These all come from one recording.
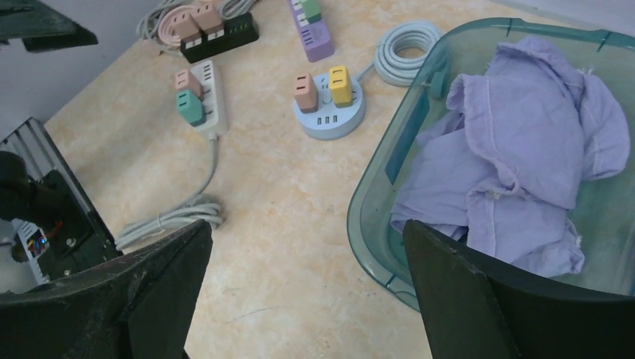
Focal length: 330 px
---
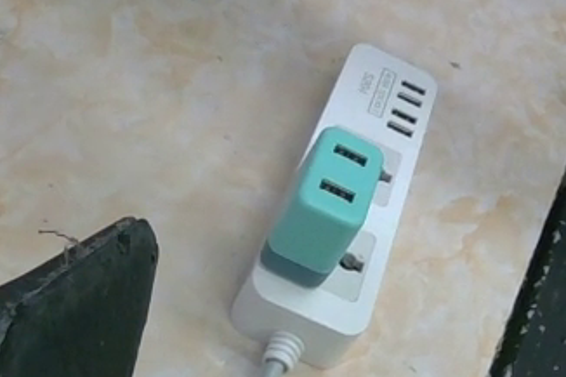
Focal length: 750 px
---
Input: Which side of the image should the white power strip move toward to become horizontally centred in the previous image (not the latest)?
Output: Right
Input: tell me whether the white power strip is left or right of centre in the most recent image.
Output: Right
